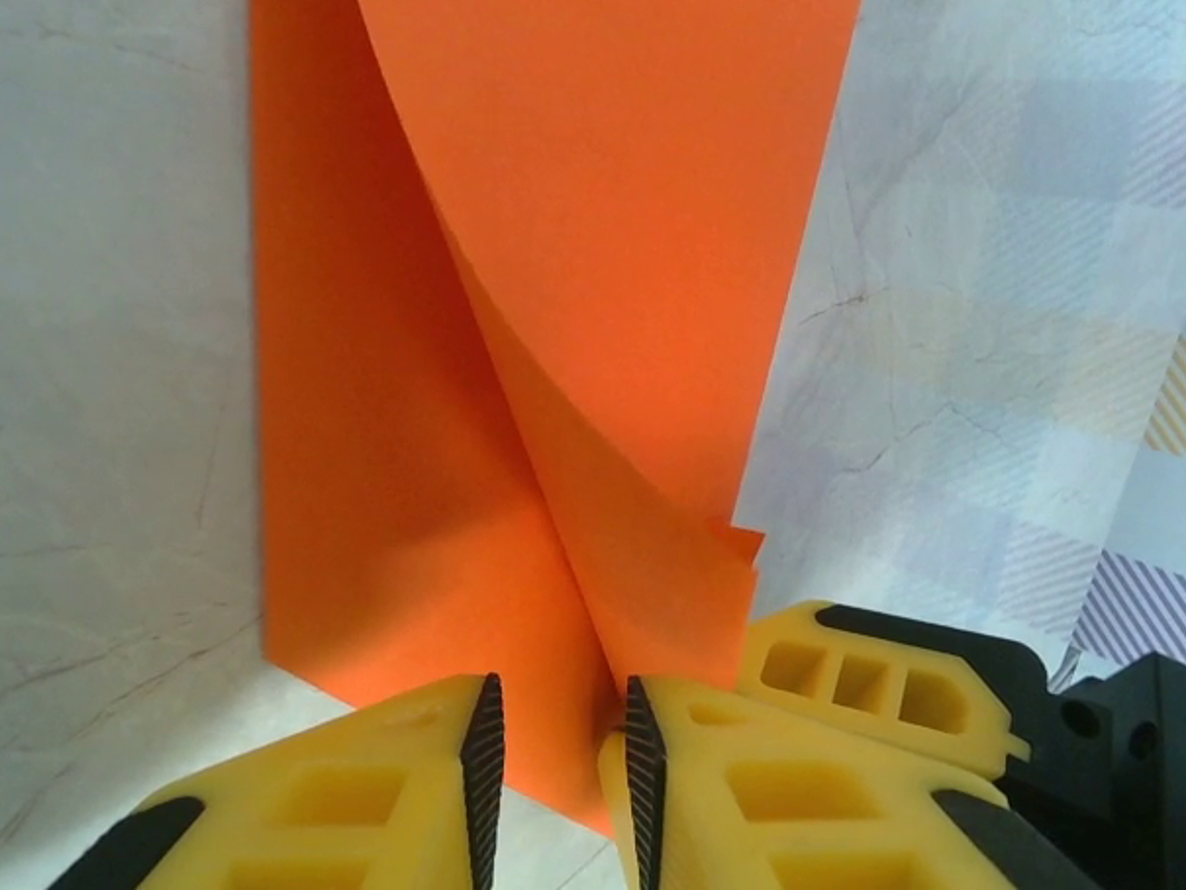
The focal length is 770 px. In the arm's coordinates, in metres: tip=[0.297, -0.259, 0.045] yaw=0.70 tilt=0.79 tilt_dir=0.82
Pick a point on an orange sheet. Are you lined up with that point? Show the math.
Orange sheet: at (536, 163)
Where the gripper would land if lowered vertically: (437, 625)
Error right in the picture ≈ 0.019 m
Error up in the picture ≈ 0.061 m
Picture right, in the arm's axes = (cos(yaw), sin(yaw)) = (cos(0.70), sin(0.70)) = (0.765, 0.644)
Picture up, in the arm's axes = (-sin(yaw), cos(yaw)) = (-0.644, 0.765)
Move = error right * picture right + error up * picture up = 0.019 * (0.765, 0.644) + 0.061 * (-0.644, 0.765) = (-0.025, 0.059) m
New position = tip + move = (0.297, -0.259) + (-0.025, 0.059) = (0.272, -0.200) m
Distance to move = sqrt((-0.025)^2 + 0.059^2) = 0.064 m
Lined up (within 0.02 m)? 0.064 >= 0.02, so no
